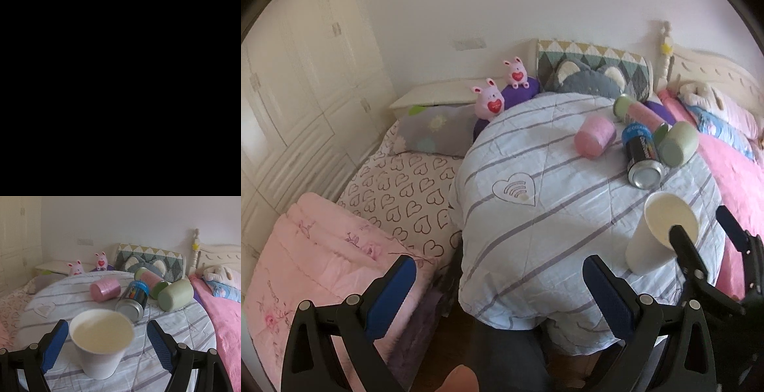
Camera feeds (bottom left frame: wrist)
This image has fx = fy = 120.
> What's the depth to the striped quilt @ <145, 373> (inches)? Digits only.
6.2
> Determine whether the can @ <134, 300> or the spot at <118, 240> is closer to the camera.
can @ <134, 300>
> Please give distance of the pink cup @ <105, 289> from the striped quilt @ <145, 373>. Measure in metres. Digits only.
0.223
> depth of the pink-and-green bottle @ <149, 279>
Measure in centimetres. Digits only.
37.8
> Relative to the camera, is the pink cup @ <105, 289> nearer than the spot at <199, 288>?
Yes
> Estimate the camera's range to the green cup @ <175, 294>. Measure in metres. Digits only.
0.300
